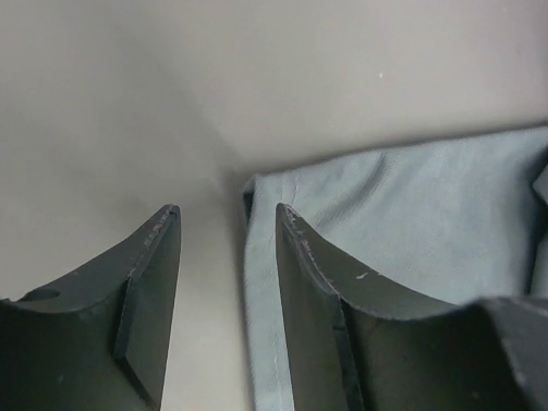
the grey cloth at pixel (447, 217) left or right of hand: right
the grey cloth at pixel (447, 217) forward offset from the fingertips along the gripper's pointing direction (cm): 2.5
